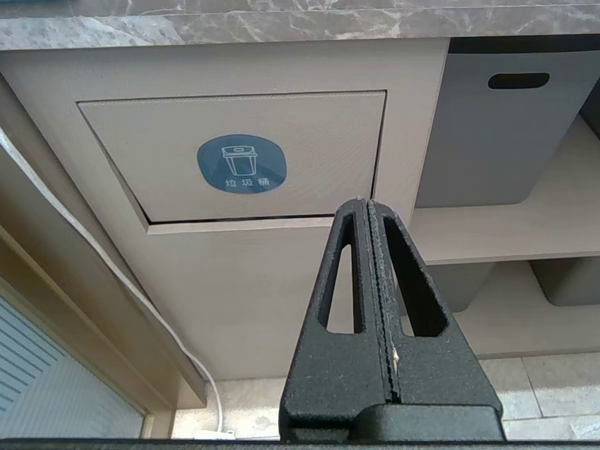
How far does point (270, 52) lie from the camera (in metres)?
0.37

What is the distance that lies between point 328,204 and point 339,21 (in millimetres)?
266

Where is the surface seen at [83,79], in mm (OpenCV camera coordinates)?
(-196, -132, 387)

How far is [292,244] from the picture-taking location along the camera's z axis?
0.59 meters

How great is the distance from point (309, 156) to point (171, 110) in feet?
0.50

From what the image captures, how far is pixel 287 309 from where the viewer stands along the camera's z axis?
73.3cm

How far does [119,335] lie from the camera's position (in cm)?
69.1

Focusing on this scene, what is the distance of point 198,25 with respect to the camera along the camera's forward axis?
31.5 centimetres

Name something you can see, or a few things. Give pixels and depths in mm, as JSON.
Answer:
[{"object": "dark-blue oval sticker", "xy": [242, 164], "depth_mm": 479}]

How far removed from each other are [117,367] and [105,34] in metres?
0.59

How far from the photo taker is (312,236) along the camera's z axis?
57.7 cm

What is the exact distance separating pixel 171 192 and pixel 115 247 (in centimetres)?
13.4

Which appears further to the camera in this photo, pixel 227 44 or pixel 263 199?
pixel 263 199

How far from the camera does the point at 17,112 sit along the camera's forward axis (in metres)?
0.40

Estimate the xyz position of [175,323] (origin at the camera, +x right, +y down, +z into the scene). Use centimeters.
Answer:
(-22.3, 17.8, 75.5)

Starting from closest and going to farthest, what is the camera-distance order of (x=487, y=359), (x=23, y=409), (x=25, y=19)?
(x=25, y=19) → (x=23, y=409) → (x=487, y=359)

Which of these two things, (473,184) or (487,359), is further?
(487,359)

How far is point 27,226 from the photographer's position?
0.48 metres
